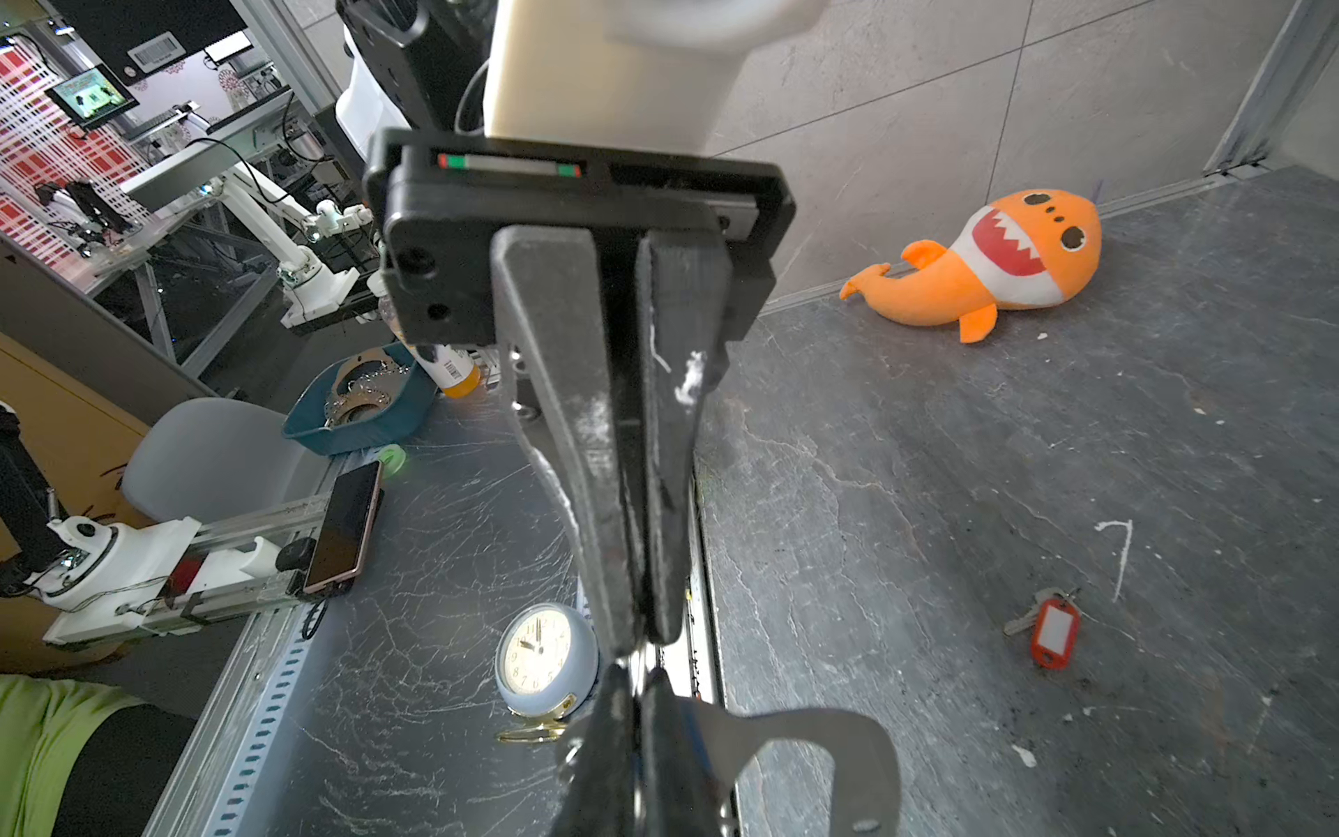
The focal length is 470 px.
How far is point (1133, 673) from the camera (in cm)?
31.5
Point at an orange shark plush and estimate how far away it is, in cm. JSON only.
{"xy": [1020, 259], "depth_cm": 46.3}
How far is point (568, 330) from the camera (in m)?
0.091
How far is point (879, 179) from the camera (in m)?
0.607
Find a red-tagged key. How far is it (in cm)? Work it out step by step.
Location: (1057, 620)
Edge pixels: (1046, 668), (1064, 599)
Size in the image = sqrt((1064 - 1046)^2 + (668 - 599)^2) = 71 px
Real size: about 4.9 cm
Depth = focal length * real size / size in the image = 470 * 4.9 / 71 = 32.4 cm
